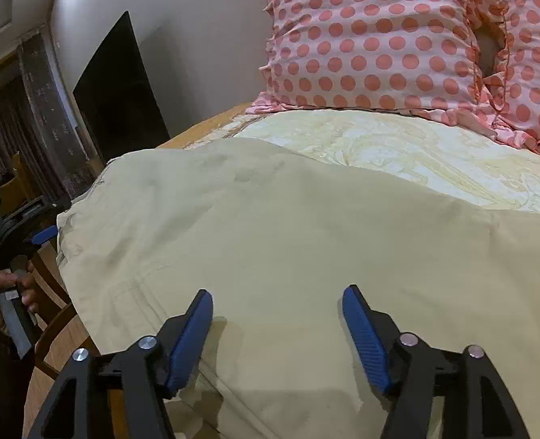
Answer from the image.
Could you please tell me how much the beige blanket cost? Sorry, I can't tell its price.
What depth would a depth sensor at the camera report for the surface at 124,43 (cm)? 57.9
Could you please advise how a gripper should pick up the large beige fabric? Please pinch a fold or edge of the fabric gently and lift it slowly so it doesn't snag.
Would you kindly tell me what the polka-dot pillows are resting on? The polka-dot pillows are resting on the bed.
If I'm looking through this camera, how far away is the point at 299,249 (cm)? 15.1
